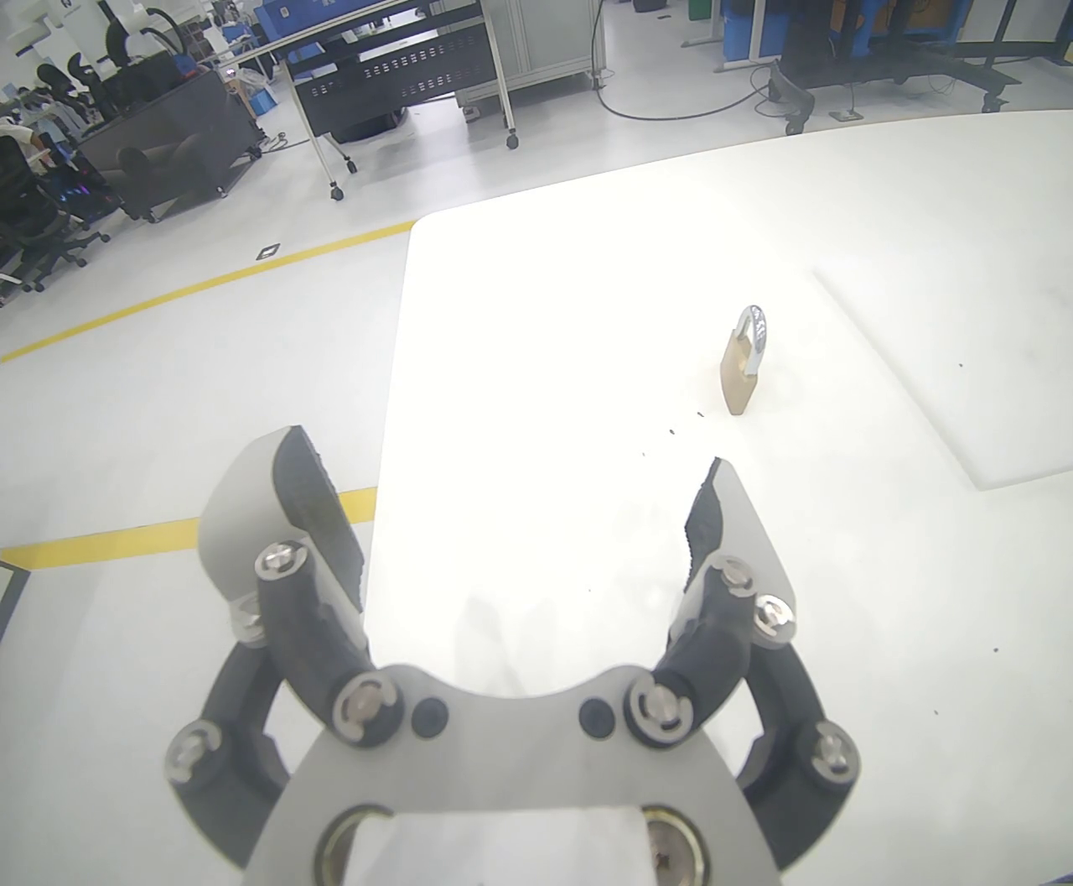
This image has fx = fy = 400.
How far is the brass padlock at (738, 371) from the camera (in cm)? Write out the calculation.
Real size ≈ 6.7 cm
Edge pixels: (729, 411), (755, 305)
Size in pixels = √((755 - 729)² + (411 - 305)²) = 109 px
Distance = focal length · real size / size in pixels = 400 · 6.7 / 109 = 24.6 cm
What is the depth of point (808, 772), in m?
0.061
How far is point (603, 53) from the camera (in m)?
2.450
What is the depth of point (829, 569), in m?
0.203
